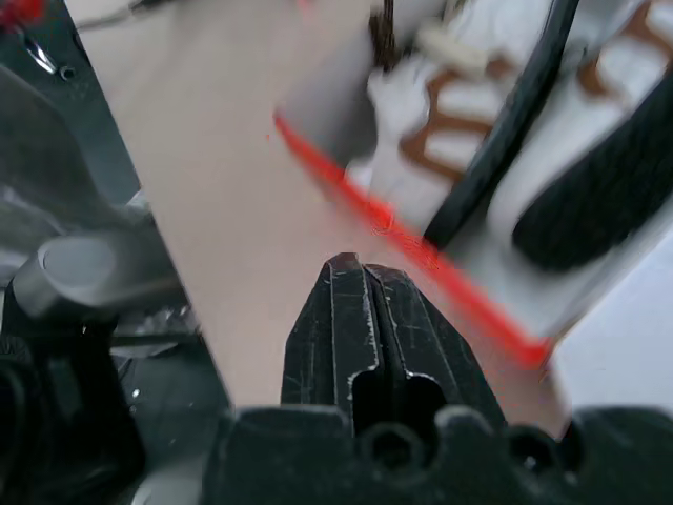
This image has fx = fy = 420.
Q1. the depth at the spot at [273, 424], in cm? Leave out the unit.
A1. 5.6

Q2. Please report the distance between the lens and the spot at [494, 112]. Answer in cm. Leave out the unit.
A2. 17.7

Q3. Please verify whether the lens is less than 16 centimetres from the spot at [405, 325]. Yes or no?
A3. yes

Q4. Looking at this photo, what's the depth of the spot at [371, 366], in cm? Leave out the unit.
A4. 6.1

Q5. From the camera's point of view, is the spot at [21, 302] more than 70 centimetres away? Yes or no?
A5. no

